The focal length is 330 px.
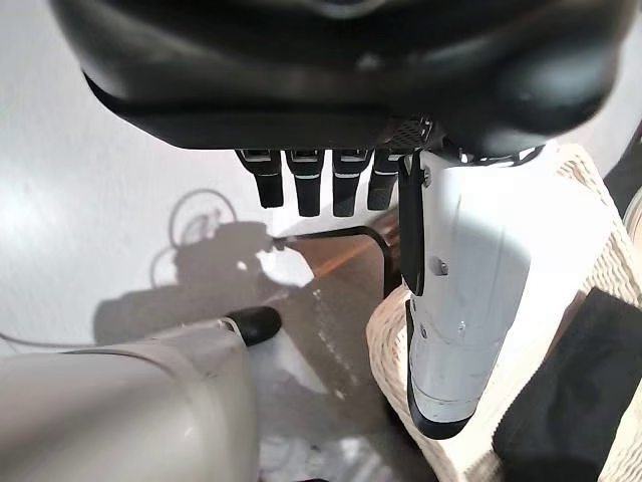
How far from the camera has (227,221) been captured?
535 millimetres

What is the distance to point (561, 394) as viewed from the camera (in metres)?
0.365

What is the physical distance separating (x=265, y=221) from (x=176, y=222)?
5.47 inches

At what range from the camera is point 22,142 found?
43.9cm

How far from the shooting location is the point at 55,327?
43.2cm

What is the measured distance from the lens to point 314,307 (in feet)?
1.921

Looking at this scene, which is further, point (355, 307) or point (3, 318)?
point (355, 307)

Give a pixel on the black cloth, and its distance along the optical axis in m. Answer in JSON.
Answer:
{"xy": [572, 401], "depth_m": 0.362}

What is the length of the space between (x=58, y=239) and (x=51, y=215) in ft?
0.112

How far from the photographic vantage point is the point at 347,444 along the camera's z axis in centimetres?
59.5

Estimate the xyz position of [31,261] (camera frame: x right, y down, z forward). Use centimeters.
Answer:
(-39.4, 3.3, 42.7)

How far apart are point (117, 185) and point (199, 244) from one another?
0.141m

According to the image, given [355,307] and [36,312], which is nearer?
[36,312]

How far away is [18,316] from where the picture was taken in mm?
417

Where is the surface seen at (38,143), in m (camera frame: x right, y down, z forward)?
(-0.402, -0.129, 0.446)

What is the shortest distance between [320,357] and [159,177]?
40.2 centimetres

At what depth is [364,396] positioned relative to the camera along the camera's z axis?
0.610 metres
